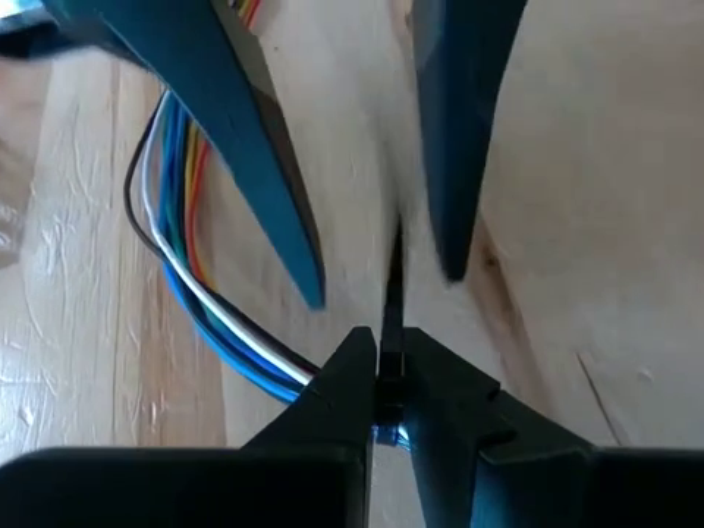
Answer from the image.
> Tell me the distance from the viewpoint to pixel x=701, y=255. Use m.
Somewhere near 0.124 m.
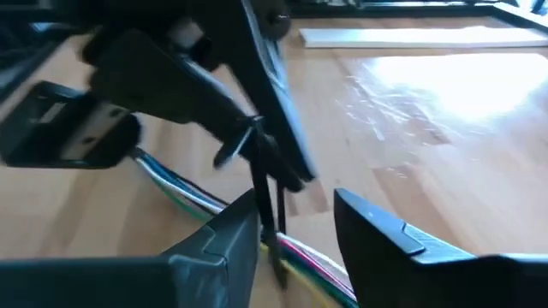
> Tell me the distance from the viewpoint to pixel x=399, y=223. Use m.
Somewhere near 0.076 m.
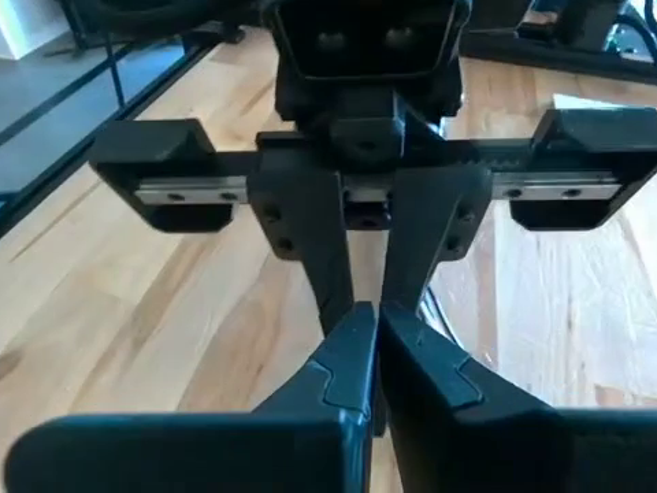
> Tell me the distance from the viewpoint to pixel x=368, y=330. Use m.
Somewhere near 0.086 m.
